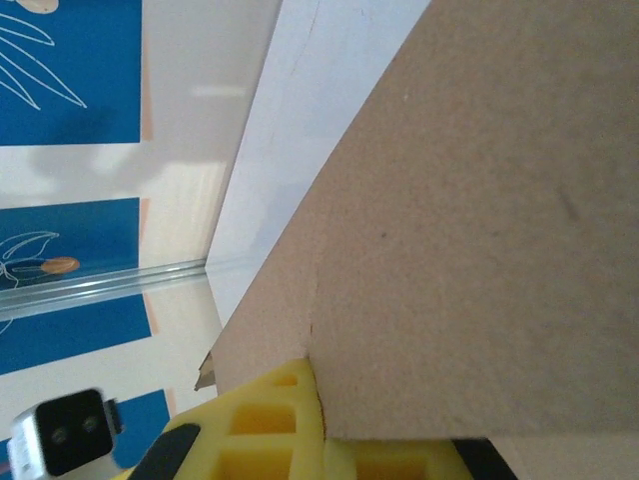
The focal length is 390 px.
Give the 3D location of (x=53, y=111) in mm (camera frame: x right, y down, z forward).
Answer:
(-303, -147, 446)

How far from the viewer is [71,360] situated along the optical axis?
72.0cm

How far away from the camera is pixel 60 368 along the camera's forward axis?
70.7cm

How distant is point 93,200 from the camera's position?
59.5cm

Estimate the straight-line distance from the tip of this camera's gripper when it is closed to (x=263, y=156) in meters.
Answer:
0.433

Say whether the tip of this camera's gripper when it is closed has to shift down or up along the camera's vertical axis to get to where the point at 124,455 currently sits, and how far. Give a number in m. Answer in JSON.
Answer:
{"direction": "down", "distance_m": 0.340}

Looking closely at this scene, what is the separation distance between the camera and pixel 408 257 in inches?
2.40

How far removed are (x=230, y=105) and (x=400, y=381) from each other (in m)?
0.535

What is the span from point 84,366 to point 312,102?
25.97 inches

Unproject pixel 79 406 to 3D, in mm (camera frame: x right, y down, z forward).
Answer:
(-142, 99, 231)

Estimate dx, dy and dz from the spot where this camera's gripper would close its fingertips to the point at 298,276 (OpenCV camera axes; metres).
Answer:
(-0.006, -0.024, 0.005)

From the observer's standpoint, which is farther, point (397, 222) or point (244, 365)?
point (244, 365)

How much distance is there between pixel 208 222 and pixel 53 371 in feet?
1.258

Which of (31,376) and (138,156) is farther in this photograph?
(31,376)

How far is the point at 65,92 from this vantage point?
1.419 feet

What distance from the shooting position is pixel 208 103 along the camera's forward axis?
51.9 centimetres

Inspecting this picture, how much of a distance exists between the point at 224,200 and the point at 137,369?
36.8 centimetres

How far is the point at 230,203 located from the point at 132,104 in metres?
0.213

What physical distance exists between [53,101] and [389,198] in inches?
19.91

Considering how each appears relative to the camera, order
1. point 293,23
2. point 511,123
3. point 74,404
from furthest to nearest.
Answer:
point 293,23, point 74,404, point 511,123

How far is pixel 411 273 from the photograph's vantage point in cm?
6.0

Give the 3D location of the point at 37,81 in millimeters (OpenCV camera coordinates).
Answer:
(-296, -167, 411)

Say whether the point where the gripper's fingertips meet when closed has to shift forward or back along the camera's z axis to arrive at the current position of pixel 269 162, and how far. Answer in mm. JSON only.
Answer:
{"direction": "forward", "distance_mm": 391}

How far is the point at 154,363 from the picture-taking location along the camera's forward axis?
2.521 feet

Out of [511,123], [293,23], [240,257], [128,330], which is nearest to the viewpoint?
[511,123]

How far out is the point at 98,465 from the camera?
8.75 inches

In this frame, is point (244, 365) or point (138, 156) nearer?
point (244, 365)
